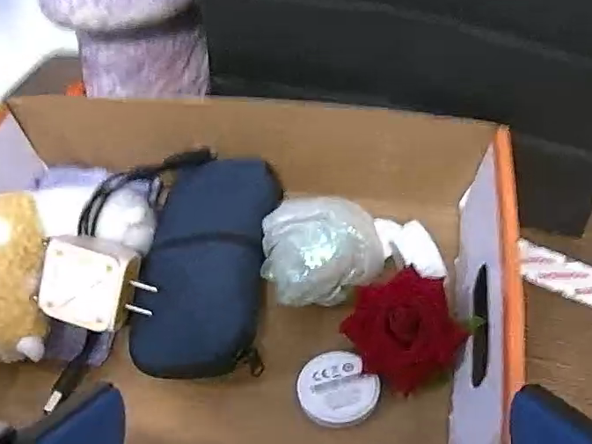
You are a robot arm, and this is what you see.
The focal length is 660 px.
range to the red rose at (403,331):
309 millimeters
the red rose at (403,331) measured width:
49 millimeters
